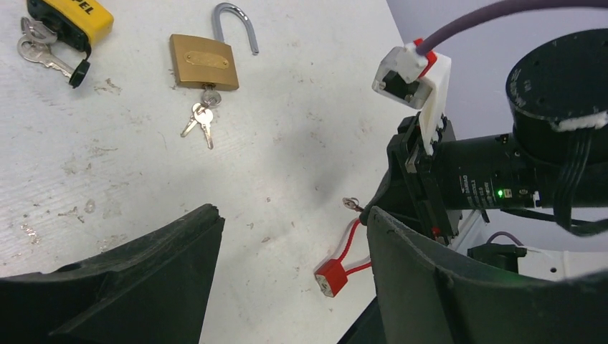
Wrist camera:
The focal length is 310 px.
| the point at <393, 227> observed depth (centimeters) | 11.1 |
| the point at <393, 227> to the point at <522, 30> dist (centimeters) | 65.7 |
| farther-by the point at <522, 30> vs the point at <163, 266> (centimeters) | 47.8 |
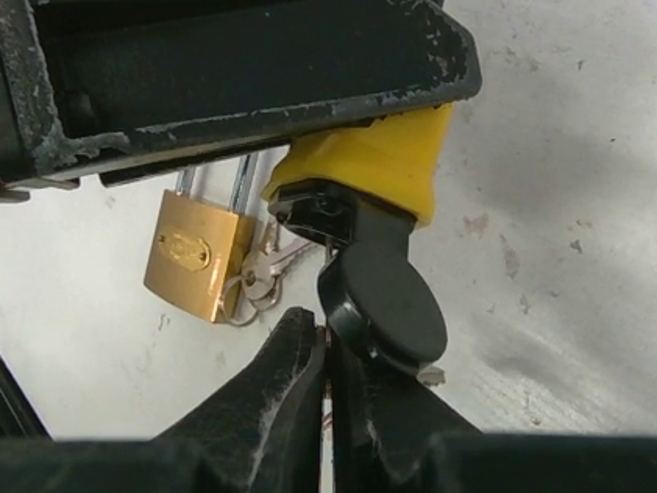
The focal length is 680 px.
| the point at <473, 27> observed depth (centimeters) | 21.6 |
| the point at <236, 164> to the point at <13, 170> dist (centimeters) | 19.9 |
